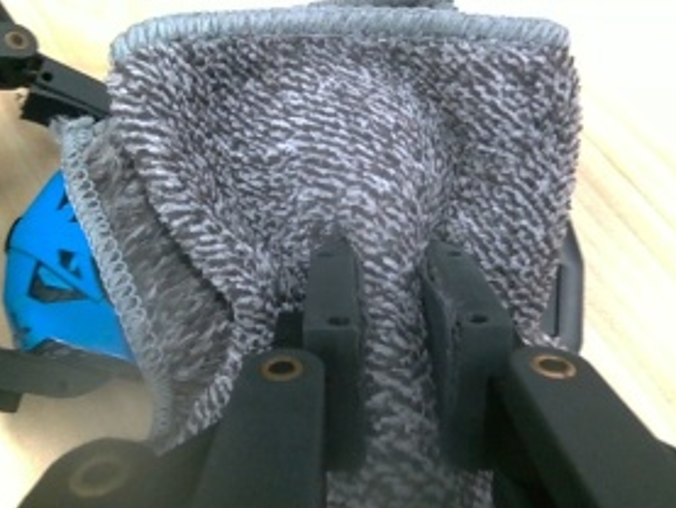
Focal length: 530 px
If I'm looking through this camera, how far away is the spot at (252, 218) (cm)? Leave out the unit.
9.6
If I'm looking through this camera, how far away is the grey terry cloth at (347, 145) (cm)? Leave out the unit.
9.6
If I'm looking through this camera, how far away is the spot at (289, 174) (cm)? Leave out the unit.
9.7
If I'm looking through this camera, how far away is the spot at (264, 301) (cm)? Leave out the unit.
9.0
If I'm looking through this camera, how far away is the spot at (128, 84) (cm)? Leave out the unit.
9.2
